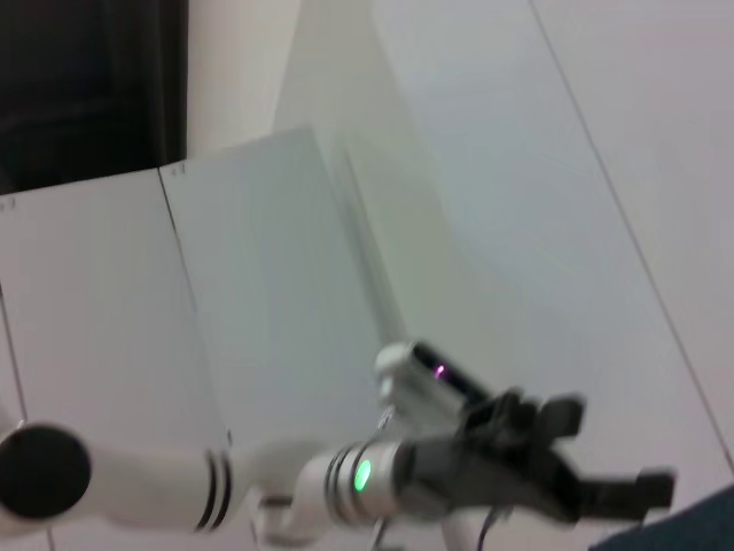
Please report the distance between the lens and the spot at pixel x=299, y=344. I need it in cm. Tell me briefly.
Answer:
Seen from the camera, the spot at pixel x=299, y=344 lies at a depth of 152.1cm.
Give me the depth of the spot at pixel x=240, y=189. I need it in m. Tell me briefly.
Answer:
Measured from the camera, the spot at pixel x=240, y=189 is 1.611m away.
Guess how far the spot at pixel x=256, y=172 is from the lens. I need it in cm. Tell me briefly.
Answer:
Looking through the camera, the spot at pixel x=256, y=172 is about 161.6cm away.
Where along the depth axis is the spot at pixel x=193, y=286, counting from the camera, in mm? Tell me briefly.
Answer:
The spot at pixel x=193, y=286 is at a depth of 1574mm.
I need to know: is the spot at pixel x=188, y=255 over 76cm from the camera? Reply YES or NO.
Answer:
YES
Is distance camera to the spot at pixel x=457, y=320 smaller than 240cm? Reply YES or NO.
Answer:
YES
